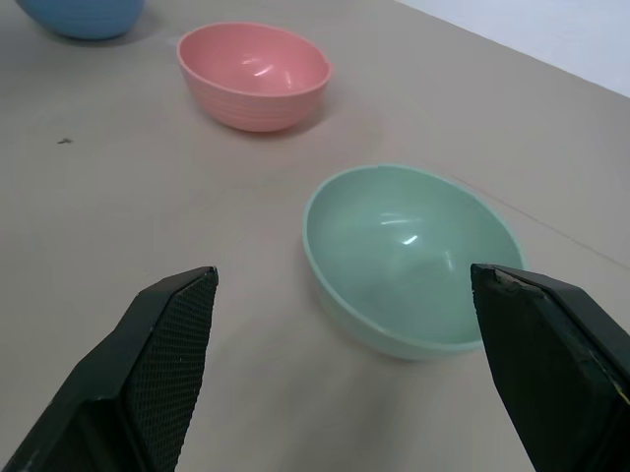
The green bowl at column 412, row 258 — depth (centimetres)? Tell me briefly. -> Estimated at 26.5 centimetres.
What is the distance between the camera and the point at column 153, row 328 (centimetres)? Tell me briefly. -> 6.6 centimetres.
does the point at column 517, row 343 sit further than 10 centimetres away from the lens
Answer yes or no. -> No.
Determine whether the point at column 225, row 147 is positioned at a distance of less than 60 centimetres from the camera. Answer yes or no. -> Yes.
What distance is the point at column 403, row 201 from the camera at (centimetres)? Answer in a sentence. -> I'd say 27.3 centimetres.
